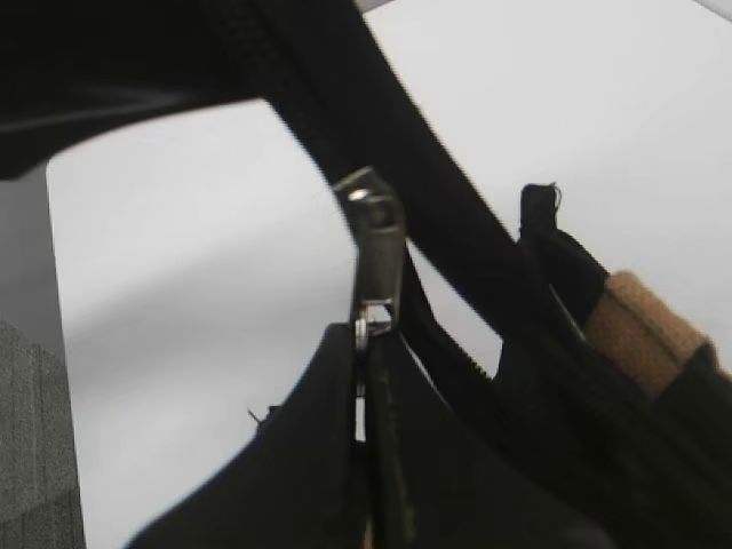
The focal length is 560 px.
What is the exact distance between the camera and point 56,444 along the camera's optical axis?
1.118 m

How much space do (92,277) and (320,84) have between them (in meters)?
0.371

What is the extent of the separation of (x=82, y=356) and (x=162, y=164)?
163 millimetres

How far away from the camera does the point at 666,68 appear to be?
0.377 metres

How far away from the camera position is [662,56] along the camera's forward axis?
38.3 cm

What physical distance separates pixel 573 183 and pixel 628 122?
5.8 cm

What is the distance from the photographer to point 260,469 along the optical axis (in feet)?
0.229

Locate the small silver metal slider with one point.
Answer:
[375, 246]

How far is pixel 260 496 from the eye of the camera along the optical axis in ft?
0.208

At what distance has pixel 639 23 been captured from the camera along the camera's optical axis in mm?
407

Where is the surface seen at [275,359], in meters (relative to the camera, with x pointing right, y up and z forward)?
(-0.054, -0.062, 0.326)

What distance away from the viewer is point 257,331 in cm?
34.0

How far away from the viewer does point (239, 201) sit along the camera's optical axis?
0.403m

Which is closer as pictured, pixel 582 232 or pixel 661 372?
pixel 661 372

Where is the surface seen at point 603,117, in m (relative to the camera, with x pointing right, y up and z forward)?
(0.153, 0.089, 0.368)

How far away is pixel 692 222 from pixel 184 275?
311 mm

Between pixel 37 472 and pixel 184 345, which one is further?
pixel 37 472

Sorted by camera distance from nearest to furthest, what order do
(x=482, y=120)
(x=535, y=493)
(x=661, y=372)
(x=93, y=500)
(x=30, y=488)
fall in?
(x=535, y=493) < (x=661, y=372) < (x=93, y=500) < (x=482, y=120) < (x=30, y=488)
